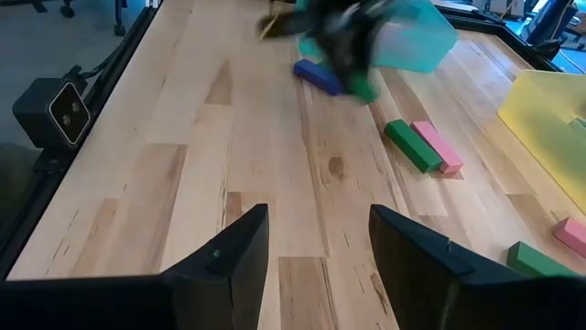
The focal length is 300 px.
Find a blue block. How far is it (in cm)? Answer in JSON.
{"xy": [308, 70], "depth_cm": 41.1}
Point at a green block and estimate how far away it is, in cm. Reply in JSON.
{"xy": [412, 145], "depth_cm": 34.4}
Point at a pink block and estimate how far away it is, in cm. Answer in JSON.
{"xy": [452, 163], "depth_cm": 33.5}
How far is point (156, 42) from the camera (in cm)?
42.1
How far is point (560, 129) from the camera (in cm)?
36.3
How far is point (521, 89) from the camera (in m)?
0.413
